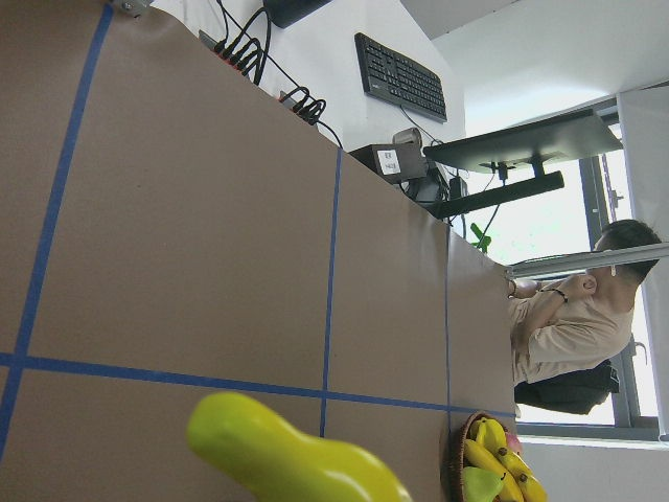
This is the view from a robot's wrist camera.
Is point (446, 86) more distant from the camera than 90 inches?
no
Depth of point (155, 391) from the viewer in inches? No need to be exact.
approximately 19 inches
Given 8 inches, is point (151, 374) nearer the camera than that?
no
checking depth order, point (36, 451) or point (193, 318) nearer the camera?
point (36, 451)
